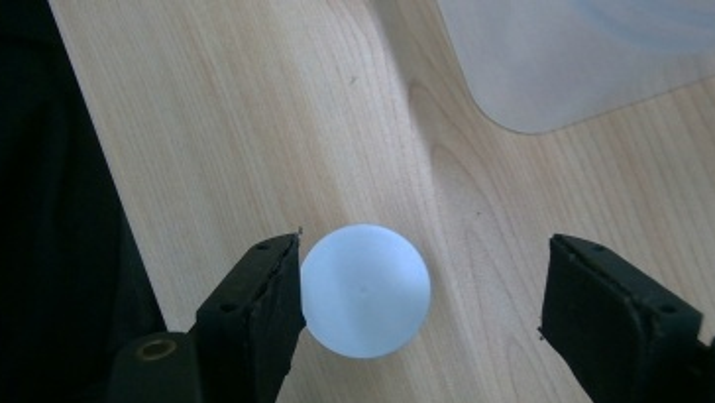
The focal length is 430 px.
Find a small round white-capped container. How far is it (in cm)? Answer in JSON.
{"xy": [364, 289], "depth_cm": 12.9}
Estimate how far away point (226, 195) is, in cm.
18.0
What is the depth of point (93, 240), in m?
0.25
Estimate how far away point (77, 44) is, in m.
0.18
